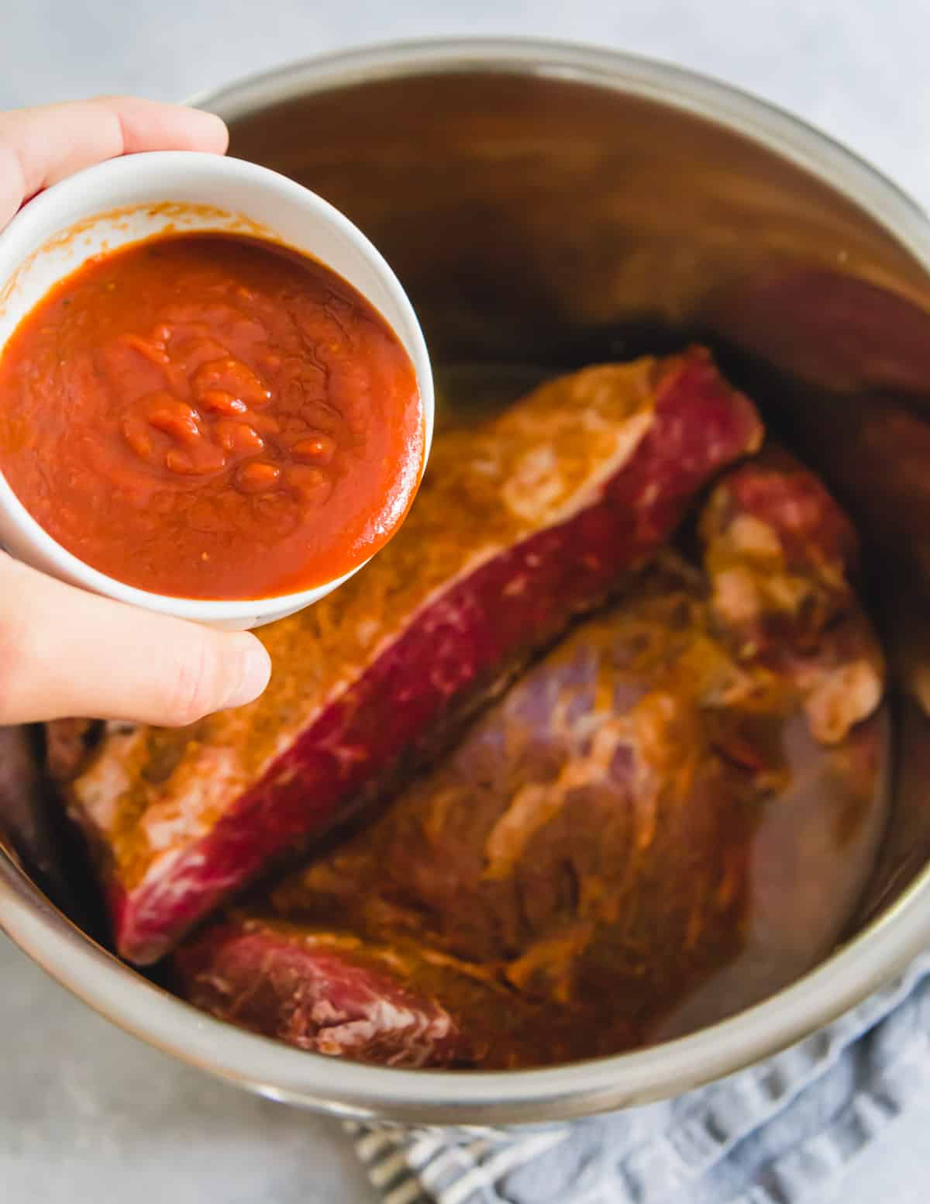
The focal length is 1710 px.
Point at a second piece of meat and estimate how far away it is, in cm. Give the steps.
Location: (592, 803)
Opposite edges: (328, 1049), (852, 557)
Apparent span = √((852 - 328)² + (1049 - 557)²) = 719 px
Actual span ≈ 16.0 cm
Distance = focal length · actual span / apparent span = 1710 · 16.0 / 719 = 38.1 cm
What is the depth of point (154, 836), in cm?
35.2
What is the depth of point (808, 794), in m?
0.395
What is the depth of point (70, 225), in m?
0.293
